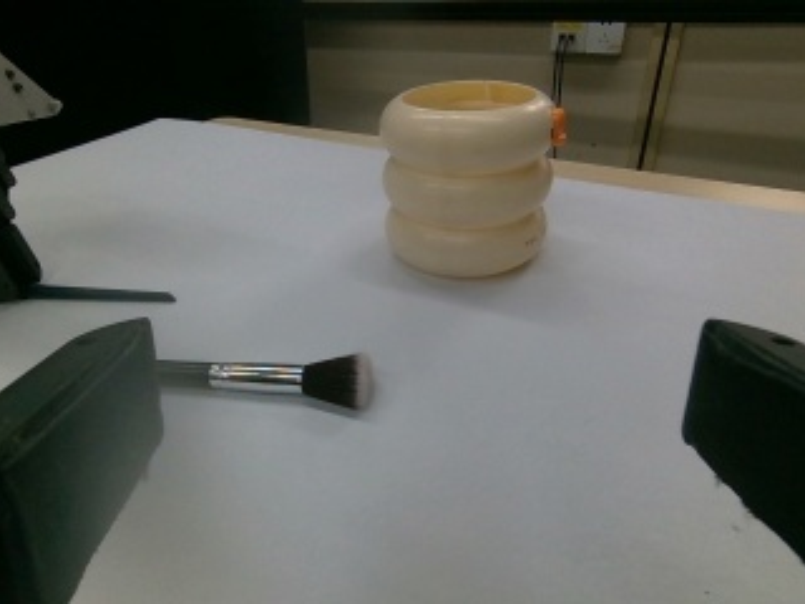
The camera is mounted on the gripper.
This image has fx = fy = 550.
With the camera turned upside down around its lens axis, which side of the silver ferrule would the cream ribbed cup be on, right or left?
Left.
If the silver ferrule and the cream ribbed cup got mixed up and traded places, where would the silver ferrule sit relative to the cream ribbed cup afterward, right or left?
Right.
